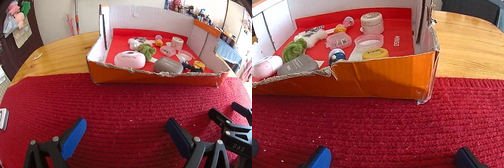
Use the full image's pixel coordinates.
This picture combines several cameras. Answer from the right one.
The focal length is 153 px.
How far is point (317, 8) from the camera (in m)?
0.239
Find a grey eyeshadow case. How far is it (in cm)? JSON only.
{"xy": [298, 65], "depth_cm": 14.4}
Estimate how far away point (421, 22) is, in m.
0.189
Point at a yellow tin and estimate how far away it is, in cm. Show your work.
Position in the image: (375, 53)
Edge pixels: (361, 55), (388, 52)
Size in pixels = sqrt((388 - 361)**2 + (55 - 52)**2) = 27 px
Real size ~ 2.9 cm
Depth = focal length * real size / size in pixels = 153 * 2.9 / 27 = 16.4 cm
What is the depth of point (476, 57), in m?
0.209
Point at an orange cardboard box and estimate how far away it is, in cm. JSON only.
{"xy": [369, 80], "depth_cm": 11.0}
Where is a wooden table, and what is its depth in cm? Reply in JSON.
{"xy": [472, 45], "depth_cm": 23.3}
